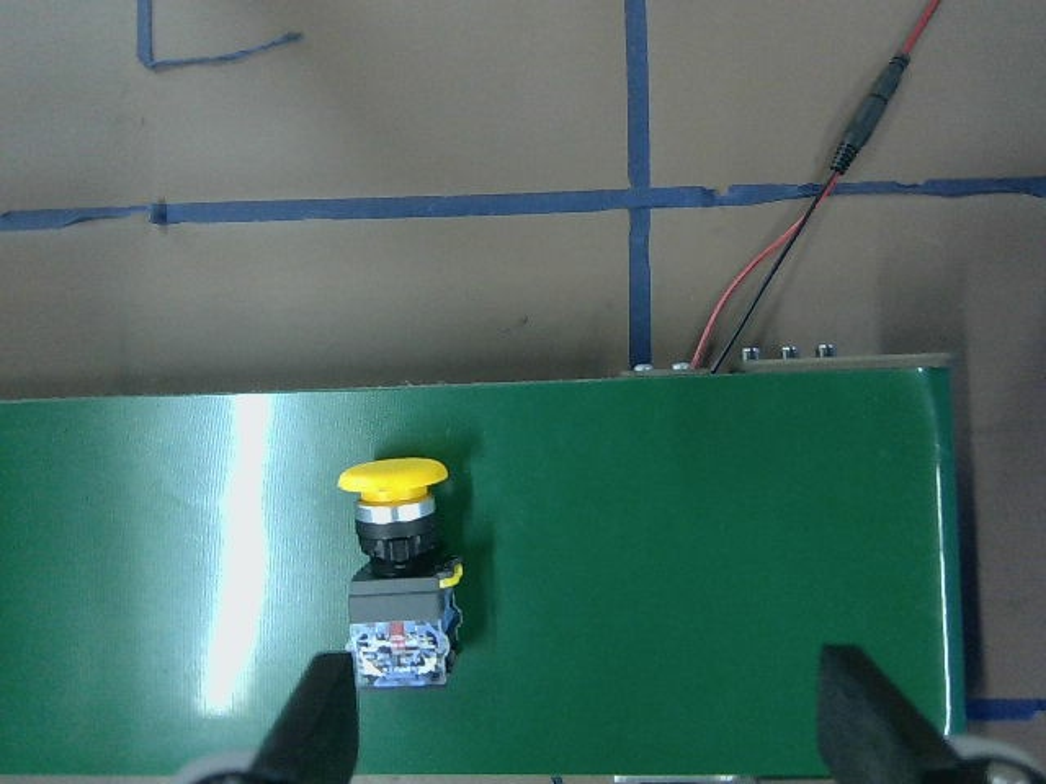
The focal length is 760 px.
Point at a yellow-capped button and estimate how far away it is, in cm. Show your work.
Position in the image: (401, 481)
Edge pixels: (339, 486), (446, 476)
Size in pixels = √((446 − 339)² + (486 − 476)²) = 107 px
Physical size ≈ 3.9 cm
Distance = focal length × physical size ÷ size in pixels = 760 × 3.9 ÷ 107 = 27.7 cm
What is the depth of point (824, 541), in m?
0.280
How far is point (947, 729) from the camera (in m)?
0.277
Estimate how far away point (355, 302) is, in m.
0.364
